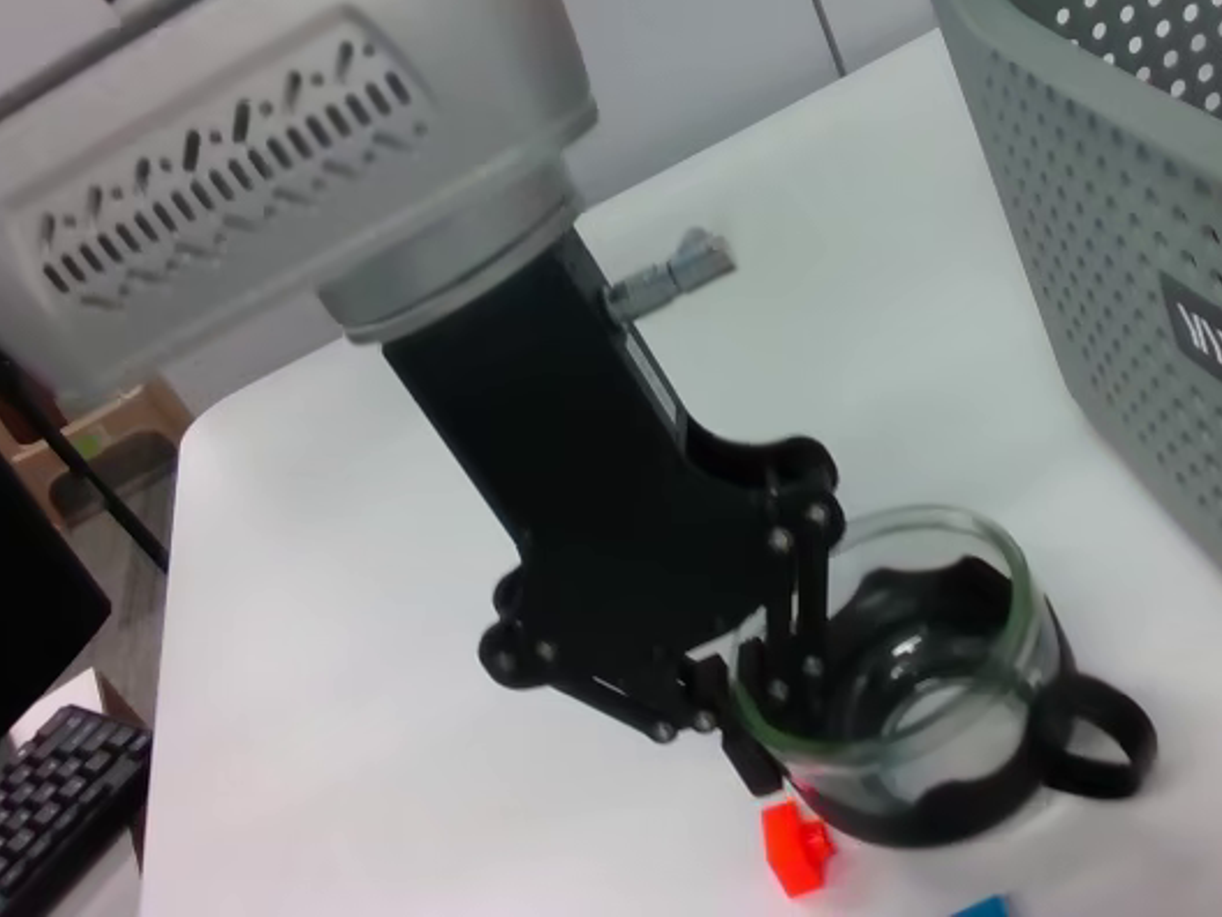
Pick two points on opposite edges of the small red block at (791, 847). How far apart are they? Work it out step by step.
True size: about 1.7 cm
Edge pixels: (766, 860), (828, 829)
Size in pixels = sqrt((828 - 766)^2 + (860 - 829)^2) = 69 px
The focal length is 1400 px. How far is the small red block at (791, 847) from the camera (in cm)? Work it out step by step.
Depth = focal length * true size / size in pixels = 1400 * 1.7 / 69 = 34.5 cm
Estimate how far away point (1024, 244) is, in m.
0.397
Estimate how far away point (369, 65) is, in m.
0.208
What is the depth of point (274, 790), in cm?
44.8
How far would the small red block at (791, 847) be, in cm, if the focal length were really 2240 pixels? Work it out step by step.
Depth = focal length * true size / size in pixels = 2240 * 1.7 / 69 = 55.2 cm
